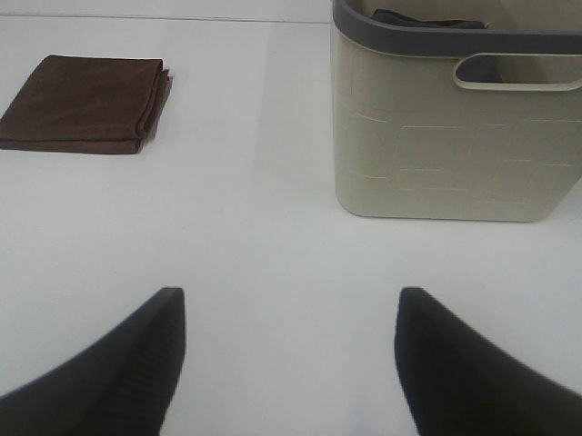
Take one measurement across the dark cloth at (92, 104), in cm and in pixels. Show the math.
Physical size ≈ 16.6 cm
Edges: (13, 101), (159, 108)
Size in pixels = sqrt((159 - 13)^2 + (108 - 101)^2) = 146 px
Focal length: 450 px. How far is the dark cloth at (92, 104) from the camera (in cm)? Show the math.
Distance = focal length * physical size / size in pixels = 450 * 16.6 / 146 = 51.2 cm
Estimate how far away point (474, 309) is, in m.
0.387
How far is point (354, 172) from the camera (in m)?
0.397
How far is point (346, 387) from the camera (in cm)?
34.8
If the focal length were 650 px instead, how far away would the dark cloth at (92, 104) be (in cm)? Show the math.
Distance = focal length * physical size / size in pixels = 650 * 16.6 / 146 = 73.9 cm
